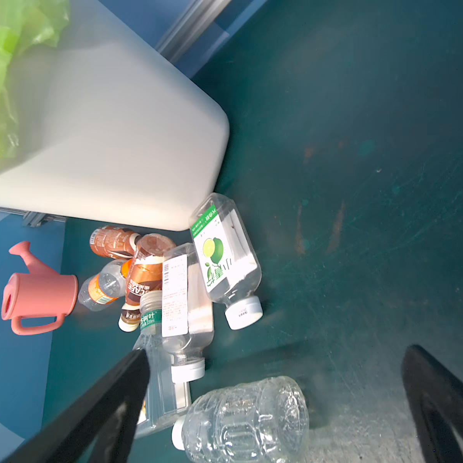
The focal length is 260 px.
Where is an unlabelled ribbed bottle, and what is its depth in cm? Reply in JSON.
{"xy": [248, 417], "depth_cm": 22.5}
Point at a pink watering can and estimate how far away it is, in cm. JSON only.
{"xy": [36, 288], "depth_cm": 58.4}
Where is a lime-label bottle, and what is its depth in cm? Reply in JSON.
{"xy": [224, 257], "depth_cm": 30.6}
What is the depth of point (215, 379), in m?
0.328
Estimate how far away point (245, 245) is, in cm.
33.0
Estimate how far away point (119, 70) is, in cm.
26.1
